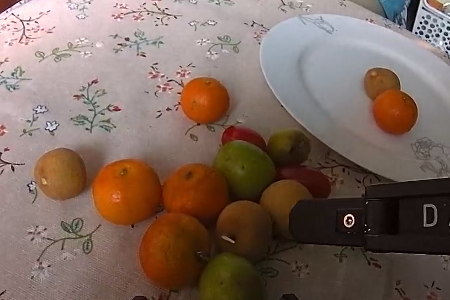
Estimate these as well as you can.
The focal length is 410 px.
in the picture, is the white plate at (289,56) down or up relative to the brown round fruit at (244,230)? Up.
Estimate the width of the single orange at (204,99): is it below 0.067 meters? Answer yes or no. Yes.
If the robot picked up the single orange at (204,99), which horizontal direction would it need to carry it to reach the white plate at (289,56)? Right.
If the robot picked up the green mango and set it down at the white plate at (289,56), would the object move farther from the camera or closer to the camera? Farther.
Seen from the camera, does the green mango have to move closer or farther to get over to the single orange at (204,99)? Farther.
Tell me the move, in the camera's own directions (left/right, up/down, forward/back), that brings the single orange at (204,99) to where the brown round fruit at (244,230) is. 0.020 meters right, then 0.074 meters down, then 0.058 meters back.
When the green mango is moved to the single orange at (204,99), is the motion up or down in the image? Up.
